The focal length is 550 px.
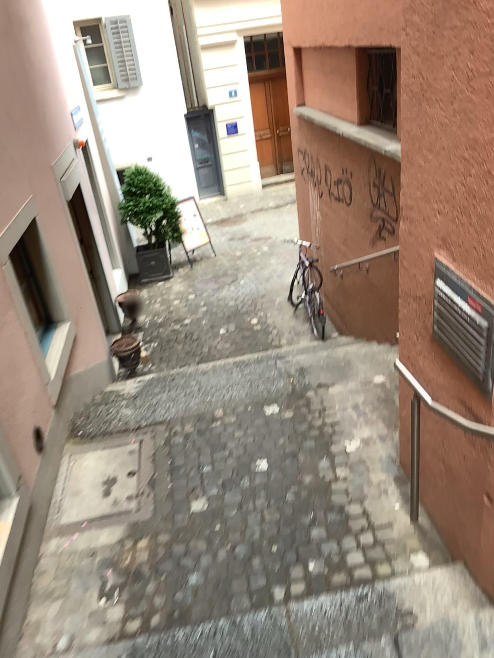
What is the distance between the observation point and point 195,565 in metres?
2.83

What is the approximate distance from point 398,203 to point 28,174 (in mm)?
3076

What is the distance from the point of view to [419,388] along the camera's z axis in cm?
250

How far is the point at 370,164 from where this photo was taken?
4.66 metres

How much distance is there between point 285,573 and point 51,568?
1.26 m

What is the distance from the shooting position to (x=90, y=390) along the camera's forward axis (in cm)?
474

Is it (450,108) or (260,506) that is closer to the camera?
(450,108)

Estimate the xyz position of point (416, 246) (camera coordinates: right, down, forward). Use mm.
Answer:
(760, -334, 2449)

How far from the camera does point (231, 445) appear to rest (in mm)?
3756

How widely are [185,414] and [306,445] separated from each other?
3.35 ft

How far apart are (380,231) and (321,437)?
6.81 feet

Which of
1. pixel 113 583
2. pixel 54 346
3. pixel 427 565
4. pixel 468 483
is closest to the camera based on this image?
pixel 468 483

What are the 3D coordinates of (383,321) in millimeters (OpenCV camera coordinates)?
(1185, -5, 4750)

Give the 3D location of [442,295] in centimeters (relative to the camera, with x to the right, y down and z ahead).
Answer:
(77, -10, 215)

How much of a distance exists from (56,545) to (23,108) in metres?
3.40

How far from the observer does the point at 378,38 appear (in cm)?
396

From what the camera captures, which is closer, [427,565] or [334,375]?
[427,565]

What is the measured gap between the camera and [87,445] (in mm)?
3957

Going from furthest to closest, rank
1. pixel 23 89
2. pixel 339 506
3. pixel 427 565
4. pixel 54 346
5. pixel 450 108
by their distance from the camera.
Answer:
pixel 23 89, pixel 54 346, pixel 339 506, pixel 427 565, pixel 450 108

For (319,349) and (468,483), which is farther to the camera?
(319,349)

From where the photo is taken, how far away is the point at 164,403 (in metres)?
4.39

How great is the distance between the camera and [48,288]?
14.5 ft

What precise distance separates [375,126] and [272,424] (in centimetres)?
266
